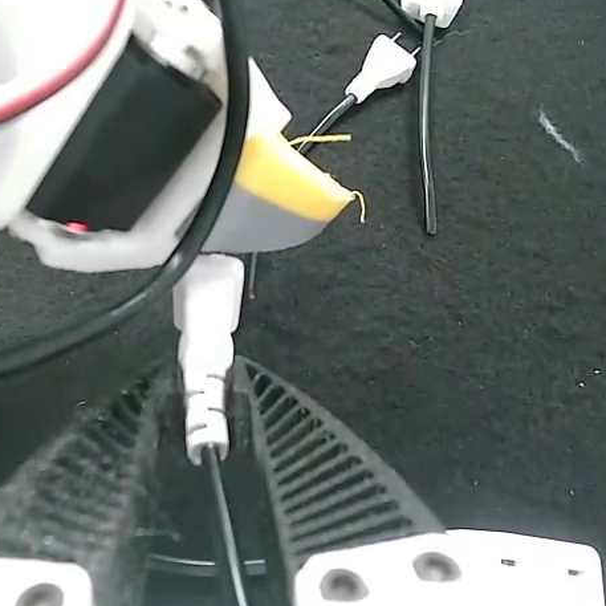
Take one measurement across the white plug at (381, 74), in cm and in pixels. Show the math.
True size ≈ 1.9 cm
Edges: (363, 63), (397, 84)
Apparent size = √((397 − 363)² + (84 − 63)²) = 40 px
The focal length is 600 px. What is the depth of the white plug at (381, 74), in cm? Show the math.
Distance = focal length × true size ÷ apparent size = 600 × 1.9 ÷ 40 = 28.5 cm
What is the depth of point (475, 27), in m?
0.329
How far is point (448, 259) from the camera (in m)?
0.256
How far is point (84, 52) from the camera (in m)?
0.081
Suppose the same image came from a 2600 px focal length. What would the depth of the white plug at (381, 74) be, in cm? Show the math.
Distance = focal length × true size ÷ apparent size = 2600 × 1.9 ÷ 40 = 123.5 cm
